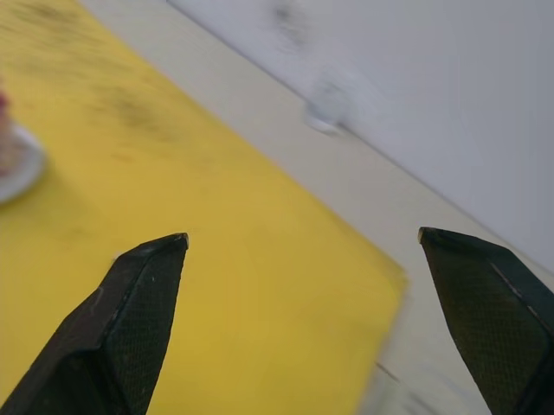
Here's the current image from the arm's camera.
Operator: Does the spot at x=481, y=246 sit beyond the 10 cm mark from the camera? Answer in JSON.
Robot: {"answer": false}
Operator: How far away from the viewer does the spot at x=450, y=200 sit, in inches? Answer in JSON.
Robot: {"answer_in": 24.7}
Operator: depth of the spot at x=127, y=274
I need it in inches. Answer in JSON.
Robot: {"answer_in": 2.8}
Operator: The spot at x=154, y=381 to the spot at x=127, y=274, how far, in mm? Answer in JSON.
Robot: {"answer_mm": 27}
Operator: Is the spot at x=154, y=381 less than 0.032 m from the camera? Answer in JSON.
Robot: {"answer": false}
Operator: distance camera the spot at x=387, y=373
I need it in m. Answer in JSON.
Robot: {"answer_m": 0.303}
